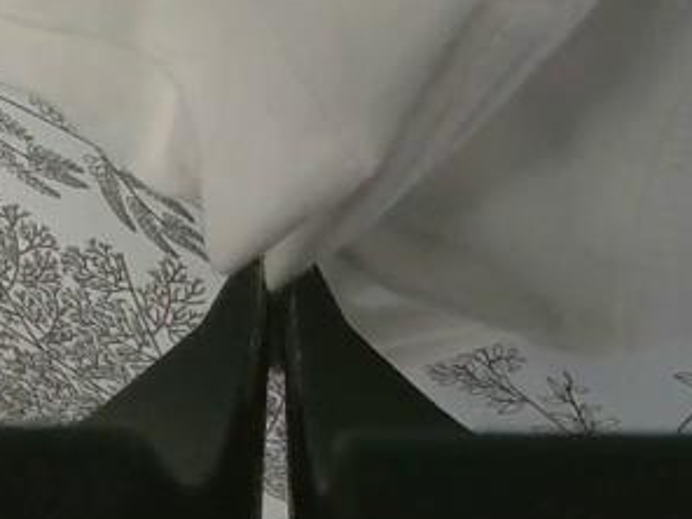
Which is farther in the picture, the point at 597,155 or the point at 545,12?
the point at 597,155

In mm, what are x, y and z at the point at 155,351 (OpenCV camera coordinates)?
(-40, 19, 195)

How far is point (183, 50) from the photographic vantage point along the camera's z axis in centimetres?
11.7

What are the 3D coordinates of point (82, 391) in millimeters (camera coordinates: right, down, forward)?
(-61, 30, 214)

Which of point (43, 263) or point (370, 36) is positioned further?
point (43, 263)

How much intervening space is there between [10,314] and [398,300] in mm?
96

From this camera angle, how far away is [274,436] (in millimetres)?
79

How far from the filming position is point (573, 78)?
4.79 inches

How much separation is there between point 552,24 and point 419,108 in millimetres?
18

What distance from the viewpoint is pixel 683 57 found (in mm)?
115

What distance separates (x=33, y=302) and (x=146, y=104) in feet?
0.276

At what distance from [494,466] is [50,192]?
0.151m

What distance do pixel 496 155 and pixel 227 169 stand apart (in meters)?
0.039

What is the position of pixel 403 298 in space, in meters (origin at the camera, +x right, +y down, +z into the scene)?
(0.009, 0.006, 0.153)

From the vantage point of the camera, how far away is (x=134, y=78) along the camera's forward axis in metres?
0.126

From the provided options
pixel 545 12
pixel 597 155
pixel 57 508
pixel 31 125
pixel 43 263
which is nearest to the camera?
pixel 57 508

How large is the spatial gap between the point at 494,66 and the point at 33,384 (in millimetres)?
152

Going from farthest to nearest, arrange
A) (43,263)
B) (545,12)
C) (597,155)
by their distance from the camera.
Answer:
(43,263)
(597,155)
(545,12)

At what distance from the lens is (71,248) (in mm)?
181

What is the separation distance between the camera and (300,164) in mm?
114

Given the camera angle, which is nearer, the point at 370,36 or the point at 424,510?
the point at 424,510

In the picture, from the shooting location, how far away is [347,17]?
106mm

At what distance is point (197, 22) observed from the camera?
0.115 meters
